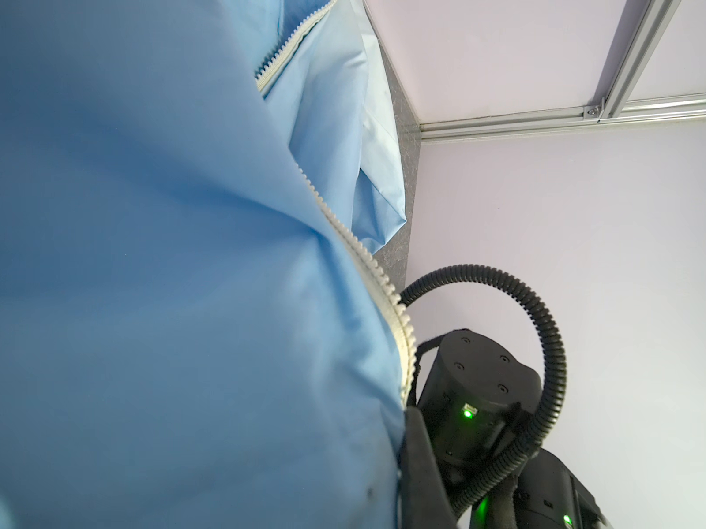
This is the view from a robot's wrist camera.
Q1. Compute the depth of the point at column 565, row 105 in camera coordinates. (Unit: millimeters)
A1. The depth is 577 millimeters.

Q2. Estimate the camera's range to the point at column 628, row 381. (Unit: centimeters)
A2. 51.6 centimeters, roughly.

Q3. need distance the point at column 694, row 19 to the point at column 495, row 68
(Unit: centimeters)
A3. Roughly 26.8 centimeters in a straight line.

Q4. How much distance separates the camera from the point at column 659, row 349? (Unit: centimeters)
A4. Roughly 49.8 centimeters.

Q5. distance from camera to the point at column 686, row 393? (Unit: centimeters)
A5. The camera is 47.5 centimeters from the point at column 686, row 393.

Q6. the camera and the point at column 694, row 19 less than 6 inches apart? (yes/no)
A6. No

